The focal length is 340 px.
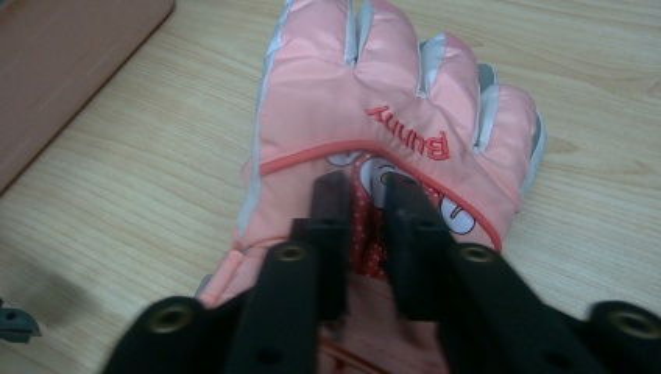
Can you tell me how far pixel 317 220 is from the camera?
0.081 m

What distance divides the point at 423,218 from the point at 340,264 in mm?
22

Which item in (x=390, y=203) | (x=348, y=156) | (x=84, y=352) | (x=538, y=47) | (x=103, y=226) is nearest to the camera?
(x=390, y=203)

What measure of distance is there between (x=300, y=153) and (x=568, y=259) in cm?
14.2

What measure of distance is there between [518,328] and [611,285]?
0.486 feet

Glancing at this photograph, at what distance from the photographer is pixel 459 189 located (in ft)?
0.364

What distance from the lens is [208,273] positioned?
0.174 m

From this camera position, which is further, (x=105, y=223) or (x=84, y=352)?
(x=105, y=223)

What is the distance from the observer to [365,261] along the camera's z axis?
109mm

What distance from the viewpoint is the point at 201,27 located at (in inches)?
10.28

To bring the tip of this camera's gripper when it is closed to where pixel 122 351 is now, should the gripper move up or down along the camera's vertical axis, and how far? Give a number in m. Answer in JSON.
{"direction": "down", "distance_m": 0.018}

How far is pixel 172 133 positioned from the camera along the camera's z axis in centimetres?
21.8

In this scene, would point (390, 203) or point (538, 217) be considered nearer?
point (390, 203)

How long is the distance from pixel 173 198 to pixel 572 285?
21.1 cm

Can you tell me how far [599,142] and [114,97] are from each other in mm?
308

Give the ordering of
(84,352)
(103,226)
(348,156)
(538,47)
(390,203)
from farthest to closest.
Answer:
(538,47) → (103,226) → (84,352) → (348,156) → (390,203)

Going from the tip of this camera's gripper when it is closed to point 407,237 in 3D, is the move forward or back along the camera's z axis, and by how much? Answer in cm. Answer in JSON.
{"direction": "back", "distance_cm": 3.5}

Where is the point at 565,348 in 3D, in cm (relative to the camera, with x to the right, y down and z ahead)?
(3.3, 2.3, 4.7)

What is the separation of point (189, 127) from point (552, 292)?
0.729 feet

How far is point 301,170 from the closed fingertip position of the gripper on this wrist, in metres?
0.022

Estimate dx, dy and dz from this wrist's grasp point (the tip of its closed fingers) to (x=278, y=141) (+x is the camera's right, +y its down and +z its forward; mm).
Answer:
(-27, -22, 6)

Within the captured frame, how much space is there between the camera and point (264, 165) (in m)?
0.114

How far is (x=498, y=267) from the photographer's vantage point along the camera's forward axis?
0.217ft

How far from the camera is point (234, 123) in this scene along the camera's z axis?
0.216 metres

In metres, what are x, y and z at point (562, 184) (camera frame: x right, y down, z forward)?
(0.124, -0.001, 0.180)

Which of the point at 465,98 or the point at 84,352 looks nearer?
the point at 465,98

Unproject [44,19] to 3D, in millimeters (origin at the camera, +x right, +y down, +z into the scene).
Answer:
(-160, -94, 189)
